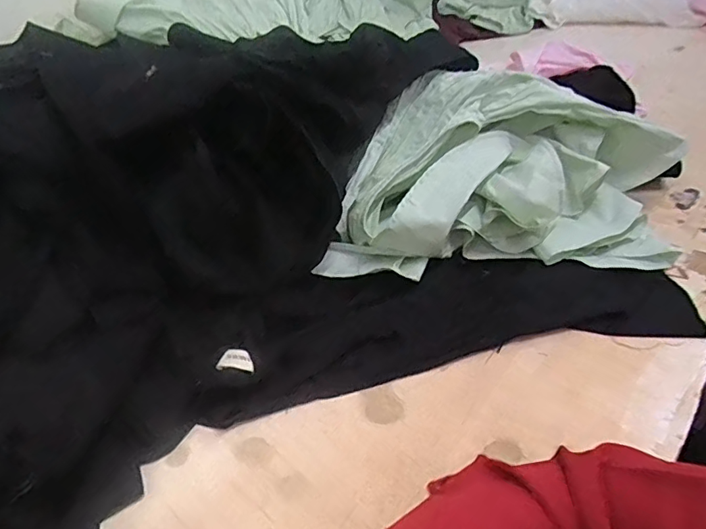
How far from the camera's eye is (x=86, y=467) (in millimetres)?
411

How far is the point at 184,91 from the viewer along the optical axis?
1.829ft

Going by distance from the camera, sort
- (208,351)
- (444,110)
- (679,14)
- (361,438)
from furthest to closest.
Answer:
1. (679,14)
2. (444,110)
3. (208,351)
4. (361,438)

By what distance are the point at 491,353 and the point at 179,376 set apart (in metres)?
0.321

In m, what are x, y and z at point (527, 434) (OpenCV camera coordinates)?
(0.154, 0.150, 0.452)

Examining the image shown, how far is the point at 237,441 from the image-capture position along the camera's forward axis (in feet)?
1.563

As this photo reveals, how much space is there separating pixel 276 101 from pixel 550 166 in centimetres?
31.1

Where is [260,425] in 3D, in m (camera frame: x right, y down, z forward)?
(-0.087, 0.152, 0.487)

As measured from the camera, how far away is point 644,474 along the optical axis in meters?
0.295

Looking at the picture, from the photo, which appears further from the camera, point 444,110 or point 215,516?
point 444,110

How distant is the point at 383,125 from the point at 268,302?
264 mm

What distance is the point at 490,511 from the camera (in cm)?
30.9

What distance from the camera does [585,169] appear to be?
0.644 meters

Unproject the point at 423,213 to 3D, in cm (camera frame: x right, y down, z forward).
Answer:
(7.7, -5.6, 56.5)

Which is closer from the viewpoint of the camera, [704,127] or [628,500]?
[628,500]

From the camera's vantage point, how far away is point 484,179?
0.601 meters

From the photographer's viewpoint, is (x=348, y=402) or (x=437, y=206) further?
(x=437, y=206)

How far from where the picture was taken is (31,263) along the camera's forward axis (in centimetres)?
52.6

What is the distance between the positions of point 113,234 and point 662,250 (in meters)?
0.635

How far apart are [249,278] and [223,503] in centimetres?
23.1

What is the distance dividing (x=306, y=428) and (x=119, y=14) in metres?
0.857

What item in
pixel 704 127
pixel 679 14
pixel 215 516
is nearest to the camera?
pixel 215 516

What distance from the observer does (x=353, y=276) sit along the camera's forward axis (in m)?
0.573
